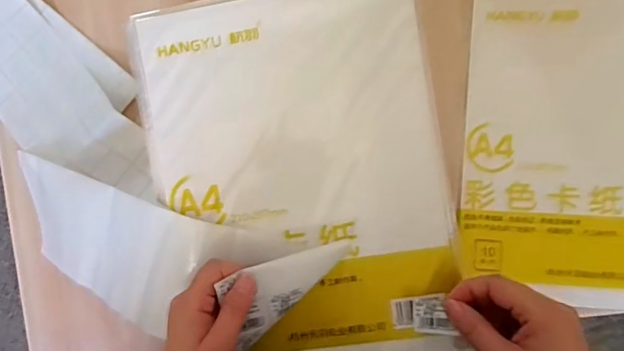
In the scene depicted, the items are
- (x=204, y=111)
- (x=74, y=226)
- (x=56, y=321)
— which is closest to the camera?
(x=204, y=111)

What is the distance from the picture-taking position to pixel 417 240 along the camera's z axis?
398mm

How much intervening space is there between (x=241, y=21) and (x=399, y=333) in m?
0.270

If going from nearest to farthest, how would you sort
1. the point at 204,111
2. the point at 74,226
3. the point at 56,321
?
the point at 204,111 < the point at 74,226 < the point at 56,321

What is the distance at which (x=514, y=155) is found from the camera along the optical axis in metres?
0.508

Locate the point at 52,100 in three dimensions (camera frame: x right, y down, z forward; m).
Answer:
(-0.260, -0.076, 0.456)

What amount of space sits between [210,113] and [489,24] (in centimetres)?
28.3

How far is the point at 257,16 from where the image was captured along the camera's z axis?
378mm

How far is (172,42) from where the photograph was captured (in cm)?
37.3

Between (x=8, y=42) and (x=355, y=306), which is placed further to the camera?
(x=8, y=42)

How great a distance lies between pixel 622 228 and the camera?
516 mm

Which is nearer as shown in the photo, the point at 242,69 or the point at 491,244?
the point at 242,69

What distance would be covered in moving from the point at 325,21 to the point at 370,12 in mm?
33

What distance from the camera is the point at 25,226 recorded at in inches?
18.53

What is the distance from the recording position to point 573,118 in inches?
20.23

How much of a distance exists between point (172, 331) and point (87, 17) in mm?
329

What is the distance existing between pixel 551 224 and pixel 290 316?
0.903ft

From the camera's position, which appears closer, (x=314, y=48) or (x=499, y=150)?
(x=314, y=48)

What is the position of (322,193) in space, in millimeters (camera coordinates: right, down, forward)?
(6, 14, 398)

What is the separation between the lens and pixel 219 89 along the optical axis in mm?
383

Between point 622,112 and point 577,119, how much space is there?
0.038 metres

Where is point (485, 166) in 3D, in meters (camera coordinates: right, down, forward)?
(0.158, -0.008, 0.507)

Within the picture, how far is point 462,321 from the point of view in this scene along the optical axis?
14.37 inches
